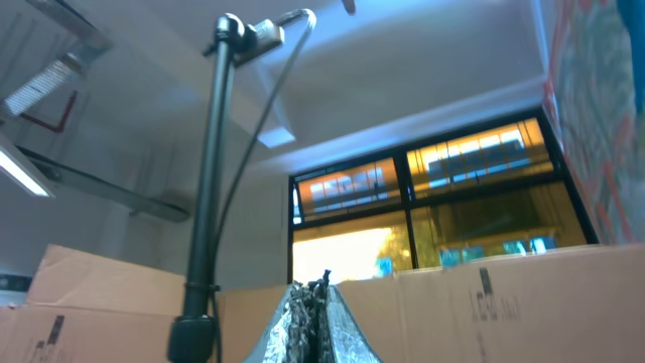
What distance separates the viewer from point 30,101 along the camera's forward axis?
7.172ft

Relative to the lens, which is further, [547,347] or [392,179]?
[392,179]

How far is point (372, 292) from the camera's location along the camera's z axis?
985 mm

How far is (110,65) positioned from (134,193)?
4.573 feet

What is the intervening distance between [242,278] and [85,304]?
258.5 cm

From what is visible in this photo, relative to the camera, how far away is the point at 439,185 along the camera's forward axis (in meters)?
2.931

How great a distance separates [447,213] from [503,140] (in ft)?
2.563

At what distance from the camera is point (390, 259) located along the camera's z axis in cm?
290.3

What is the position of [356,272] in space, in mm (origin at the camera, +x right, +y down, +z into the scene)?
(335, 852, 2997)

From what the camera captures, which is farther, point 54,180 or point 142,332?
point 54,180

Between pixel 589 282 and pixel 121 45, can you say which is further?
pixel 121 45

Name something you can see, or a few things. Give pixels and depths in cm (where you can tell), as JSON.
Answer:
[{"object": "tall black pole", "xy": [207, 203], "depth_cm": 27.5}, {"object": "window", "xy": [423, 216]}]

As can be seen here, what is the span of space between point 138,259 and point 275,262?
1.888m

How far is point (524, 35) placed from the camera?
2.465 m

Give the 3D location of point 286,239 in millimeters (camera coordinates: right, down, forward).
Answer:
(-334, 605, 3323)

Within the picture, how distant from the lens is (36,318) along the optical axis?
79.3cm

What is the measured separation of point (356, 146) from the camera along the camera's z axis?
314.2 cm

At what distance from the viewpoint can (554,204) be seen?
8.118ft
